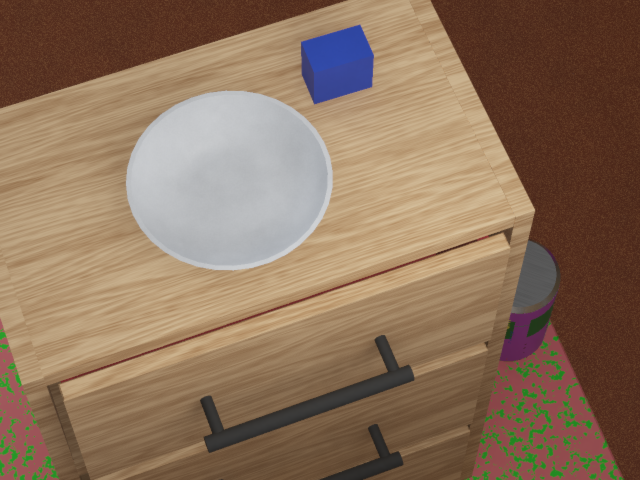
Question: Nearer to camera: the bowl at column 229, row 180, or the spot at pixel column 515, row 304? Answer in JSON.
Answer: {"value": "bowl at column 229, row 180"}

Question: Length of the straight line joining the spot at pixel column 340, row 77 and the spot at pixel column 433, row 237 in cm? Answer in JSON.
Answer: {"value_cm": 11.9}

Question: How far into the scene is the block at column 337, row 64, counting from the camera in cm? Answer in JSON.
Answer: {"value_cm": 106.8}

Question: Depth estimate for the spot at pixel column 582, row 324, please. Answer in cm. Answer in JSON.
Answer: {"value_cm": 226.6}

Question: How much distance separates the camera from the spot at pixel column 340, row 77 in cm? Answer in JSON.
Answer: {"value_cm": 108.1}

